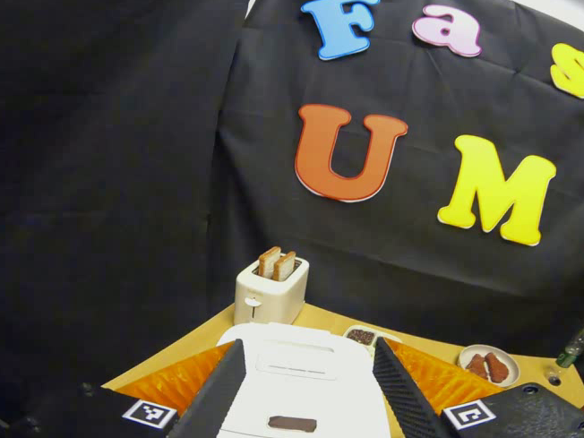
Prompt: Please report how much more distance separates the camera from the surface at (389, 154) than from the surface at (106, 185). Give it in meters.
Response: approx. 0.106 metres

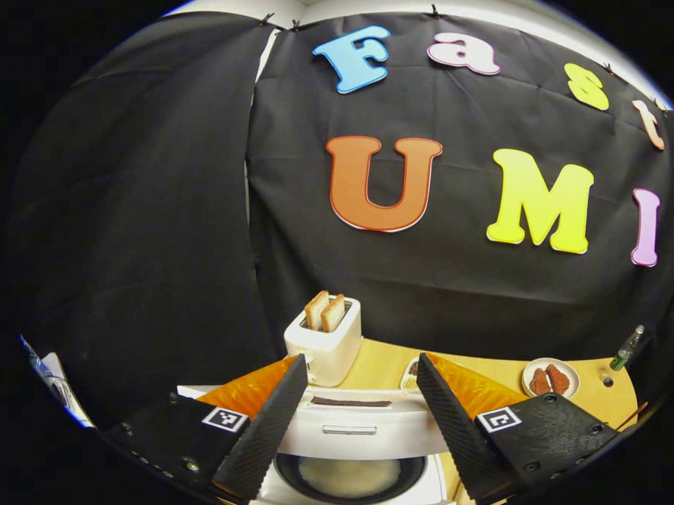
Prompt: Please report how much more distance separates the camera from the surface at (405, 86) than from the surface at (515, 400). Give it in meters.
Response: approx. 0.428 metres

